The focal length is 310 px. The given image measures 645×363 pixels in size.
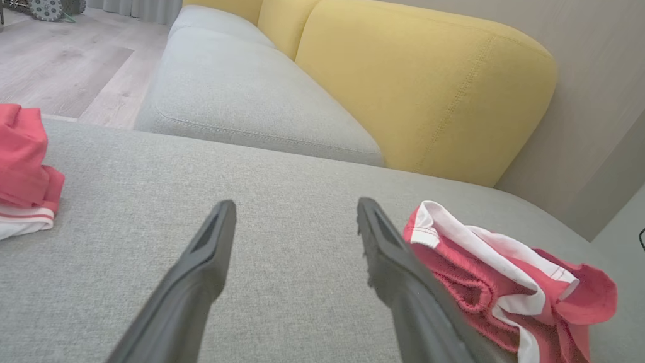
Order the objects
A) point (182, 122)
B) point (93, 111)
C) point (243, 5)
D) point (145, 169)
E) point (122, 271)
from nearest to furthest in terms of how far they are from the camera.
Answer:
point (122, 271) < point (145, 169) < point (182, 122) < point (93, 111) < point (243, 5)

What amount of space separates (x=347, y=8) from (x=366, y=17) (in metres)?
0.190

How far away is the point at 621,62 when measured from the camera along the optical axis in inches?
26.99

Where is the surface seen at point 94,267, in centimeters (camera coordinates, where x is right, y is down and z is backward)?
(-16.0, 6.1, -20.0)

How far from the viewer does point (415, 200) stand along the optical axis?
1.525 feet

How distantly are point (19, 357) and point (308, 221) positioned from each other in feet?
0.789

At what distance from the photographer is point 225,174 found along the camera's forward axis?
1.162ft

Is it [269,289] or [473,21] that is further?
[473,21]

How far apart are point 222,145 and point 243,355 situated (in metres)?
0.315

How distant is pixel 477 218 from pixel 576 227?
1.713 ft

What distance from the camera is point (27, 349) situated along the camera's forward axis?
148 mm

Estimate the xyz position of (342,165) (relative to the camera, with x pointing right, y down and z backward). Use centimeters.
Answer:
(3.2, -2.6, -51.2)

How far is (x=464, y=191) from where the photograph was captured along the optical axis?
582 mm

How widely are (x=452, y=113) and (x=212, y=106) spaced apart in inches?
20.41

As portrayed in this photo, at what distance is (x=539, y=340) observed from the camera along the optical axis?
0.260 meters

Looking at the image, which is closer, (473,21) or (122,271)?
(122,271)

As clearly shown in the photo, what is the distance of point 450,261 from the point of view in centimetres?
26.8

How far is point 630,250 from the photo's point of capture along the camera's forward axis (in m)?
0.811

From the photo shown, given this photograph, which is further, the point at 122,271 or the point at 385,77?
the point at 385,77

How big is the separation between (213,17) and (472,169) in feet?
5.856

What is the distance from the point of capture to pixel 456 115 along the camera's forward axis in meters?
0.709

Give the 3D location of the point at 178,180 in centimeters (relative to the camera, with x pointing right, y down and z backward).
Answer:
(-15.3, -0.1, -31.5)

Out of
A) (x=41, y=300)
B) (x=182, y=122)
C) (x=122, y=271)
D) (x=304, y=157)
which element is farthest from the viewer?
(x=182, y=122)
